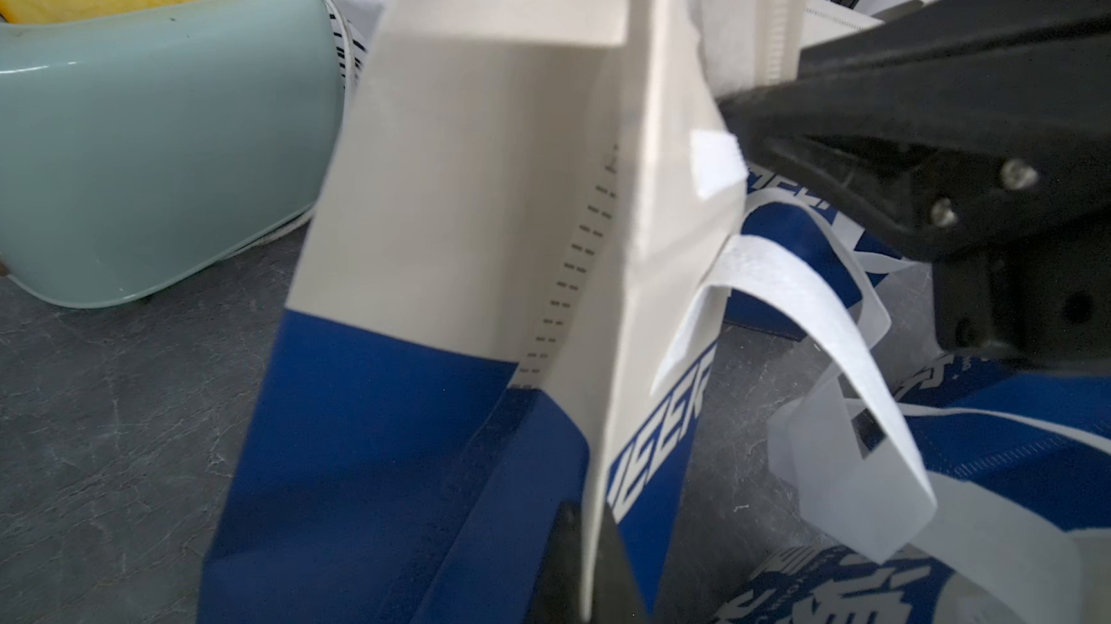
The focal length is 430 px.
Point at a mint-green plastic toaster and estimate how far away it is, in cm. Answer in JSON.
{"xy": [154, 123], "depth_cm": 24.4}
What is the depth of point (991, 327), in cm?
10.9
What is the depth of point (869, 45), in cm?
9.2
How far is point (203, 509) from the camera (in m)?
0.254
